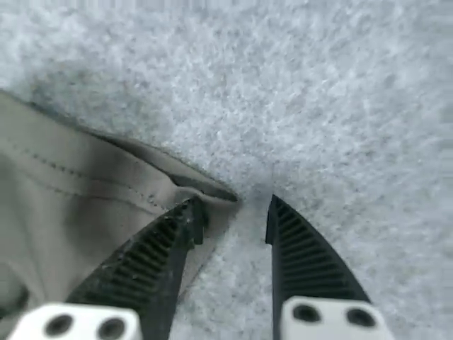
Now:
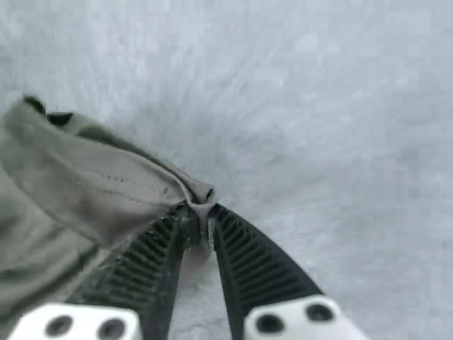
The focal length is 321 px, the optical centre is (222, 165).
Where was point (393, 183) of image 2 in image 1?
out of view
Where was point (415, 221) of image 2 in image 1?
out of view
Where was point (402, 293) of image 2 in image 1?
out of view
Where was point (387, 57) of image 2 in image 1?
out of view
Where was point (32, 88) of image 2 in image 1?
out of view
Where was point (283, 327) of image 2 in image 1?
on the gripper
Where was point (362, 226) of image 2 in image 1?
out of view
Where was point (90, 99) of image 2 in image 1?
out of view
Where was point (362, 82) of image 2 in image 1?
out of view
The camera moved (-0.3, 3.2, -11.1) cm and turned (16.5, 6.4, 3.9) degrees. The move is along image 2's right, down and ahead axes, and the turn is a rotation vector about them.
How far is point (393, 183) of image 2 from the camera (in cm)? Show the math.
Same point in image 1: out of view, so can't triangulate
Estimated depth ~ 24.1 cm
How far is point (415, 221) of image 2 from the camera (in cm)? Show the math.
Same point in image 1: out of view, so can't triangulate
Estimated depth ~ 24.8 cm
